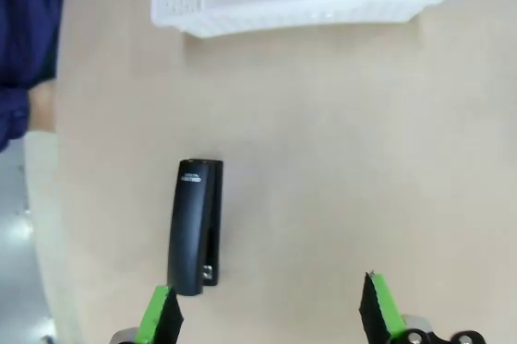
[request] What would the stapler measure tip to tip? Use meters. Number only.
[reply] 0.113
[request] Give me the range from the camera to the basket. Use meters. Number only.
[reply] 0.216
